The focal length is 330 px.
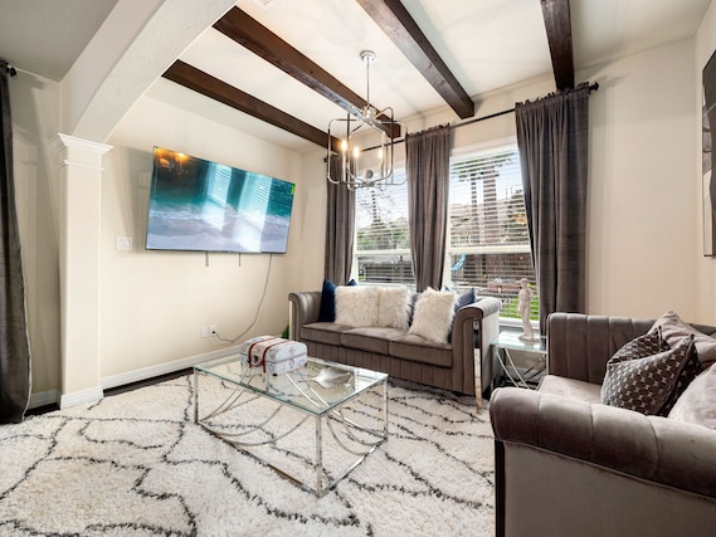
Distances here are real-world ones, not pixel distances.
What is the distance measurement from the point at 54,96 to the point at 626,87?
439 centimetres

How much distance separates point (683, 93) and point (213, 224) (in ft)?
13.2

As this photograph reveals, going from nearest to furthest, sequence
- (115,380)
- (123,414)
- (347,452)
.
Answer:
(347,452) → (123,414) → (115,380)

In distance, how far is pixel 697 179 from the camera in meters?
2.15

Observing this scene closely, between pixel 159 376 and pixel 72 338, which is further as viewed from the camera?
pixel 159 376

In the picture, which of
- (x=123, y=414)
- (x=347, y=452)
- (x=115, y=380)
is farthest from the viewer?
(x=115, y=380)

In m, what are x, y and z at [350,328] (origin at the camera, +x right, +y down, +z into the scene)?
(-0.06, 0.56, 3.04)

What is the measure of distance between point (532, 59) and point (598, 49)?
444 millimetres

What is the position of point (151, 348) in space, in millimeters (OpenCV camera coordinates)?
(-1932, 759, 3174)

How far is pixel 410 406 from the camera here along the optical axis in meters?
2.36

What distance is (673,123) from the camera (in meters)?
2.25

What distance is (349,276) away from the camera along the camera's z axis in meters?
3.95

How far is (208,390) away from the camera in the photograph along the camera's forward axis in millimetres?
2704

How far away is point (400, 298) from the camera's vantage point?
10.1 feet

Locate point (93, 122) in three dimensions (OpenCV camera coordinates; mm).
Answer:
(-1812, -1005, 2339)

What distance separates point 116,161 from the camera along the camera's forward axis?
2.96 m

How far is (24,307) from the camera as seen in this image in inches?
93.3

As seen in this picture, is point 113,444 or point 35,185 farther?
point 35,185

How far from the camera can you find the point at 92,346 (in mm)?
2609

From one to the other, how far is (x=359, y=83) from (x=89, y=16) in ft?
5.94

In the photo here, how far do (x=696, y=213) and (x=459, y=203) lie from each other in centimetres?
174

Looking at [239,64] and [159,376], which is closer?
[239,64]

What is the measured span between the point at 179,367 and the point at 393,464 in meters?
2.55
